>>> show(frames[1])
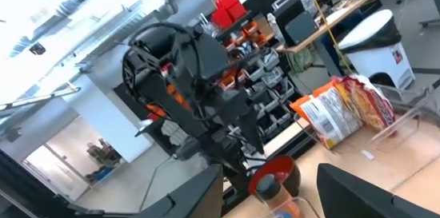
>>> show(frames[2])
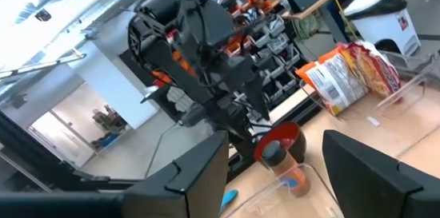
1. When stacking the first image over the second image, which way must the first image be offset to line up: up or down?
up
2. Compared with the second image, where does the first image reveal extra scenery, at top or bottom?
top
